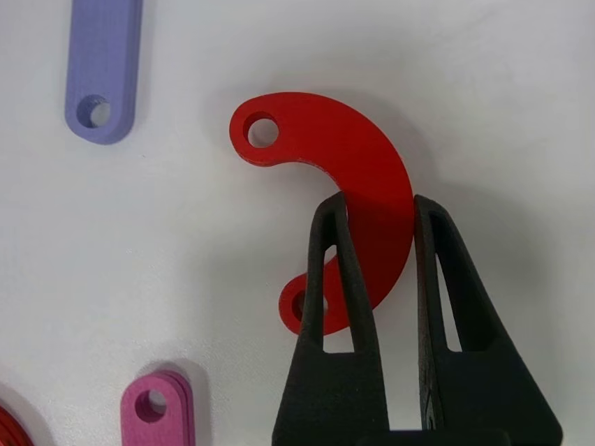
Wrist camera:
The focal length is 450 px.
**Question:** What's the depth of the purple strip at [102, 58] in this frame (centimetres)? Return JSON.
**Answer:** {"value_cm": 14.0}

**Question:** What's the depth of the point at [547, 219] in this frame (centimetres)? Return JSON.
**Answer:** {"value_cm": 12.3}

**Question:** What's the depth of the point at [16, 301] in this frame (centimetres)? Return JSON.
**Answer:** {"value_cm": 14.5}

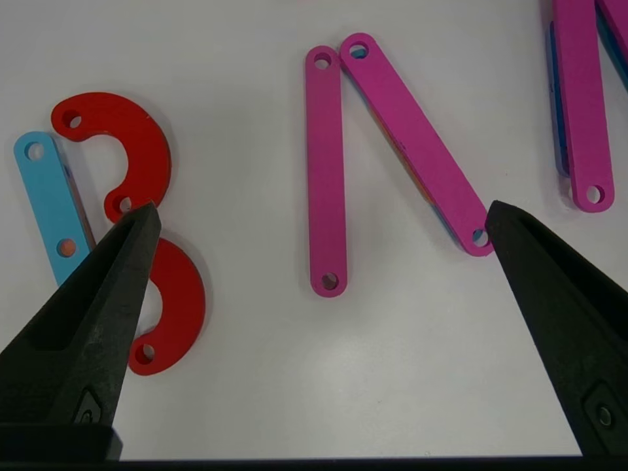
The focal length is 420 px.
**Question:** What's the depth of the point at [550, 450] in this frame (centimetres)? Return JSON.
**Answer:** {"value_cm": 21.9}

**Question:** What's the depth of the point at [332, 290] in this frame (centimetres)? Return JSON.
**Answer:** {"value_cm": 21.1}

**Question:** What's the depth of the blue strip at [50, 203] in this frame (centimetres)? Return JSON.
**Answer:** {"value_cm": 19.6}

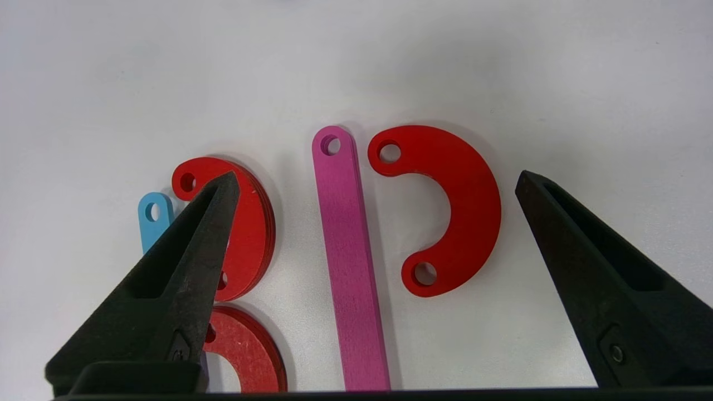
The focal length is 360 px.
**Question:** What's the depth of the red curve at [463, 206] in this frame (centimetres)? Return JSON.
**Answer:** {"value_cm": 13.5}

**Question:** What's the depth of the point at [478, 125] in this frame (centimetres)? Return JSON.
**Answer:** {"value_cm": 14.0}

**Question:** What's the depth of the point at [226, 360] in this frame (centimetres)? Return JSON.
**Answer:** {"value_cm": 17.3}

